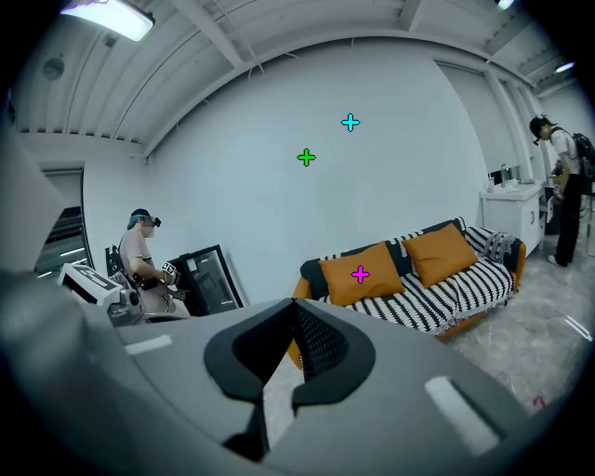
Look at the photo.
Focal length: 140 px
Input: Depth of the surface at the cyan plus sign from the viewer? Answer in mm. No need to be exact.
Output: 918
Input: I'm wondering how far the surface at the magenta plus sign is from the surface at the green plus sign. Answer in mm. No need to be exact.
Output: 980
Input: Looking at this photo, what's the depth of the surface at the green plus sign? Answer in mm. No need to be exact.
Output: 1060
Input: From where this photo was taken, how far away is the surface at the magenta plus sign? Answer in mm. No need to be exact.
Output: 872
